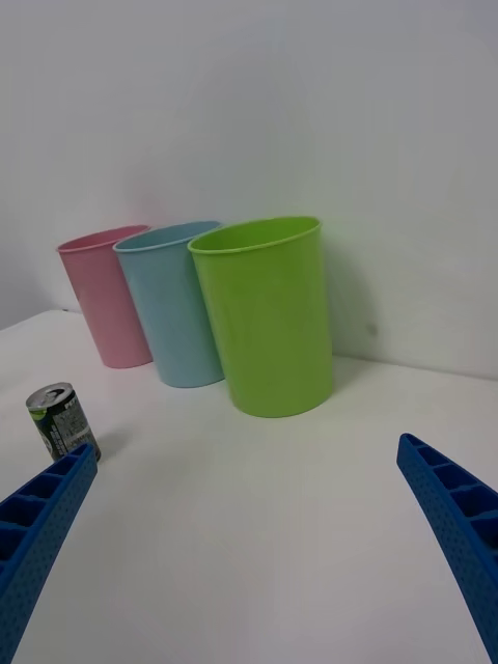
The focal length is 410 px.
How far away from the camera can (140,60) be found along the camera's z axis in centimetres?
61.4

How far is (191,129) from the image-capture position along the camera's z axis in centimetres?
61.1

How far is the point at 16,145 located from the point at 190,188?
53.3 centimetres

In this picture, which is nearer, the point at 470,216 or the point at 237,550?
the point at 237,550

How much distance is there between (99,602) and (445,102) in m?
0.570

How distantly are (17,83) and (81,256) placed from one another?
47.3 centimetres

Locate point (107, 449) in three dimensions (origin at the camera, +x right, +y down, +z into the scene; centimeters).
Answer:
(-17.7, 14.8, 52.6)

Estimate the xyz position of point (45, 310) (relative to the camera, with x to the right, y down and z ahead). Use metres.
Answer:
(-0.594, -0.073, 1.209)

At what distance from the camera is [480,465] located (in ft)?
1.285

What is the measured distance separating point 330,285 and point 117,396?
370mm

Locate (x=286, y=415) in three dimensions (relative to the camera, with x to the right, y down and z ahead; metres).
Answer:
(0.053, 0.101, 0.515)

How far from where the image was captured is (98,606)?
334 millimetres

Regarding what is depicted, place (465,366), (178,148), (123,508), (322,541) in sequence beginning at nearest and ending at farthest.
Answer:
(322,541)
(123,508)
(465,366)
(178,148)

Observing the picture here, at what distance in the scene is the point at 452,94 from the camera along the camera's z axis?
405 millimetres

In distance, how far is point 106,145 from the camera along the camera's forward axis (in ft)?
2.424

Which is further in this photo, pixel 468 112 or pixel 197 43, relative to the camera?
pixel 197 43

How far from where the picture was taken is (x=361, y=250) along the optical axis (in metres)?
0.536

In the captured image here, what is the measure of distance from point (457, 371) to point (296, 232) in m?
0.278

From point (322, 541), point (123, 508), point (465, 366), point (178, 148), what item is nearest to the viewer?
point (322, 541)

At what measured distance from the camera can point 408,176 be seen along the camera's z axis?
46.4 centimetres

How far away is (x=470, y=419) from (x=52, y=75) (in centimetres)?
88.3

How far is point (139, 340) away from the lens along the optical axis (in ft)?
2.331

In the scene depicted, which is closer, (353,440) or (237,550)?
(237,550)
